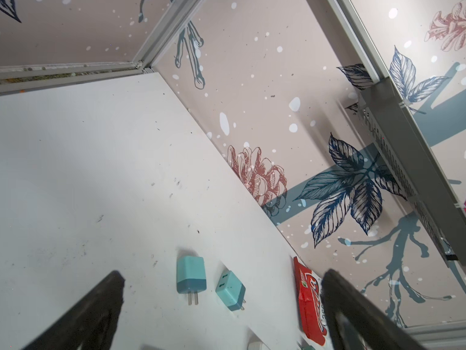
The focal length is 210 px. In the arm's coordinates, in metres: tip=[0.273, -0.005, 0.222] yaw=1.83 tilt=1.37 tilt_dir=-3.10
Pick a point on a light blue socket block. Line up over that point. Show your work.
Light blue socket block: at (191, 274)
Going straight down, the gripper lands at: (50, 339)
Gap right in the image ≈ 0.139 m
Gap up in the image ≈ 0.082 m
Image right, in the arm's axes = (cos(yaw), sin(yaw)) = (cos(1.83), sin(1.83)) = (-0.256, 0.967)
Image up, in the arm's axes = (-sin(yaw), cos(yaw)) = (-0.967, -0.256)
Move = gap right · image right + gap up · image up = 0.139 · (-0.256, 0.967) + 0.082 · (-0.967, -0.256) = (-0.115, 0.113) m
Goal = tip + move = (0.273, -0.005) + (-0.115, 0.113) = (0.158, 0.108) m
Length of the move = √((-0.115)² + 0.113²) = 0.161 m
Already lined up (within 0.02 m)? 0.161 ≥ 0.02, so no
